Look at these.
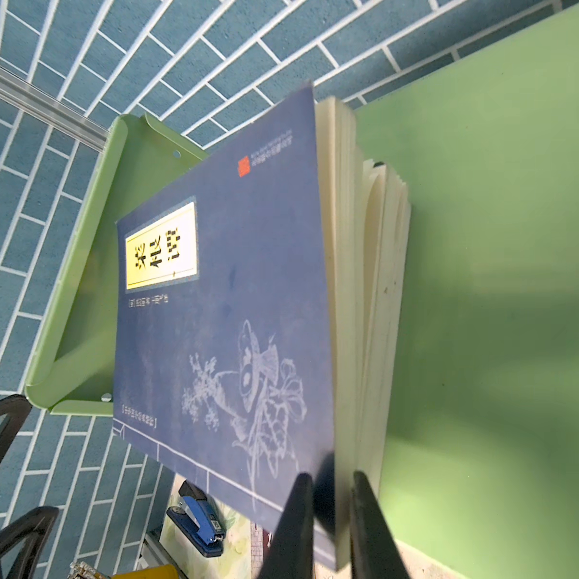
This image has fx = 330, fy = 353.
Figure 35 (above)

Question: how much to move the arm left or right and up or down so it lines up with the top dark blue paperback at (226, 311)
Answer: 3.8 cm to the left, 2.6 cm up.

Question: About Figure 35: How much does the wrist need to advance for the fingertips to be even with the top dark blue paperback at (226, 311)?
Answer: 5.5 cm.

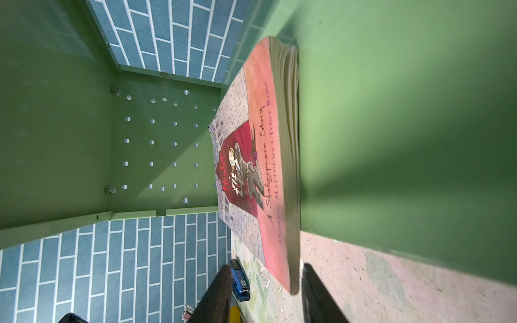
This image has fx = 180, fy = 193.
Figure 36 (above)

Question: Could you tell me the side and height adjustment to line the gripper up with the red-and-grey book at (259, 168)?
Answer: 0.0 cm to the left, 3.2 cm up.

